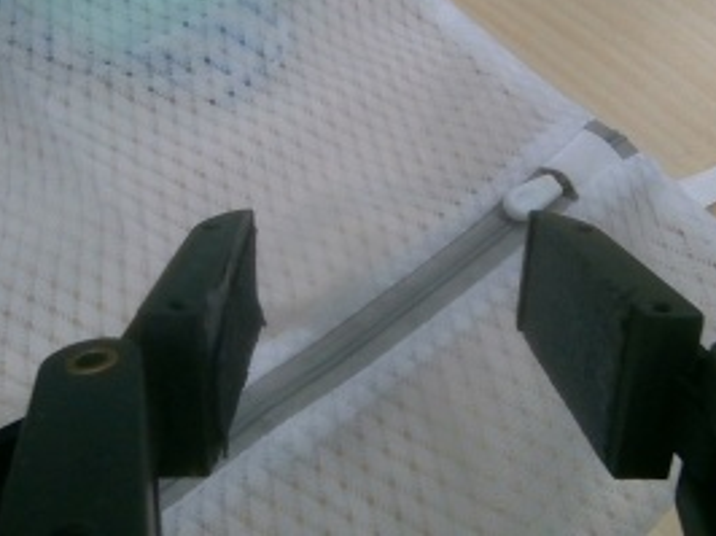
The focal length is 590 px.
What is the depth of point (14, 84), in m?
0.20
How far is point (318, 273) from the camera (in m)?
0.17
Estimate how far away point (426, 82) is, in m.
0.21
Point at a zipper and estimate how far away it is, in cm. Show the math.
Pixel: (343, 354)
Opposite edges: (412, 273), (440, 309)
Apparent span = sqrt((440 - 412)**2 + (309 - 273)**2) = 46 px
True span ~ 1.3 cm
Depth = focal length * true span / apparent span = 590 * 1.3 / 46 = 16.7 cm
